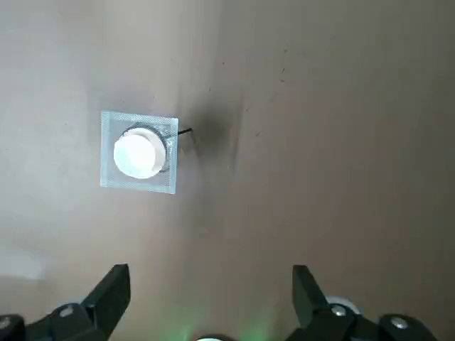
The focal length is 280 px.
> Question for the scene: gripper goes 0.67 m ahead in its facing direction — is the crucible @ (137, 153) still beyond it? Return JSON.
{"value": false}
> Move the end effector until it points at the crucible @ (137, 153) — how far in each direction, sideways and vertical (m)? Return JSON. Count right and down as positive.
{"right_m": -0.135, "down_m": -0.051}
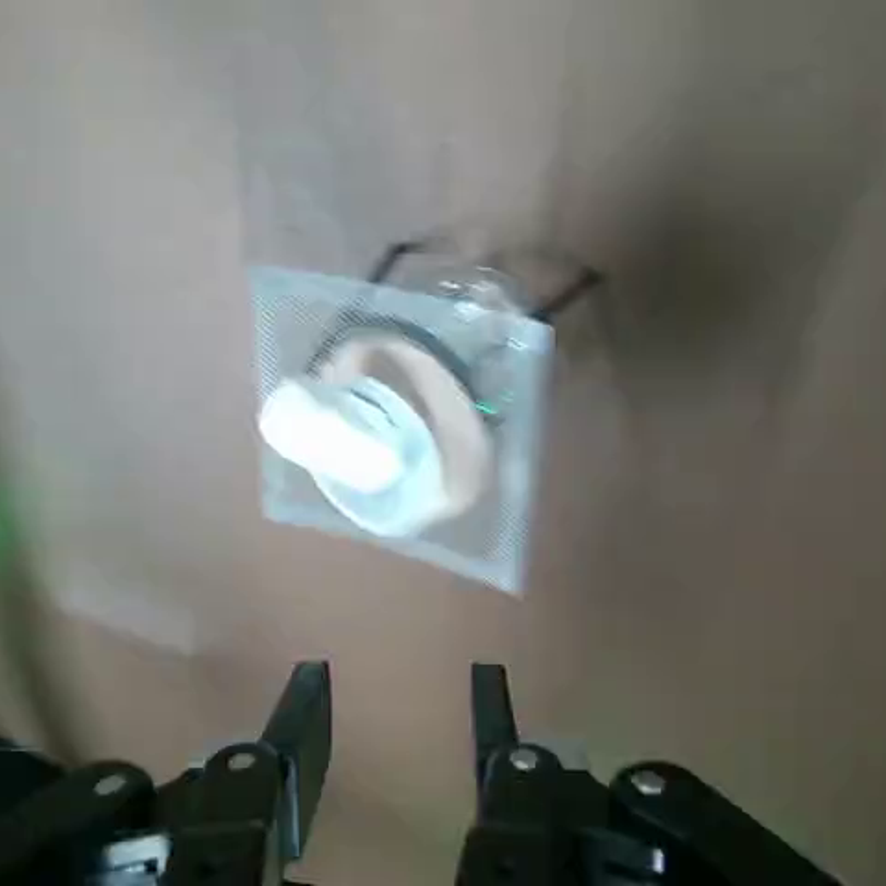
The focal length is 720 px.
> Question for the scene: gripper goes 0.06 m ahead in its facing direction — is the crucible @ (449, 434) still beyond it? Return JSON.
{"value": true}
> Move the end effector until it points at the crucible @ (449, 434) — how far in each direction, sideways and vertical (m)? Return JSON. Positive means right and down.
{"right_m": 0.011, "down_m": -0.043}
